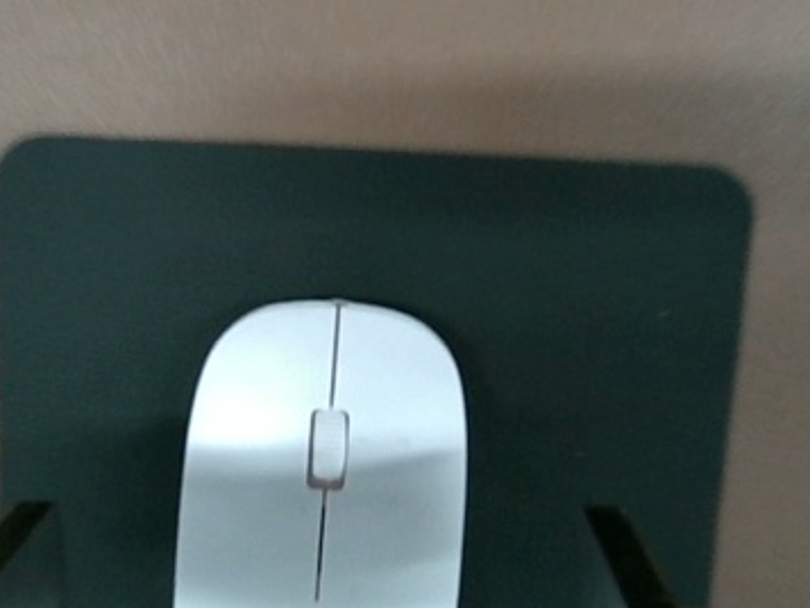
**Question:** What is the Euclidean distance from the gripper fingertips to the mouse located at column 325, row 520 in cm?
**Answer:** 1.0 cm

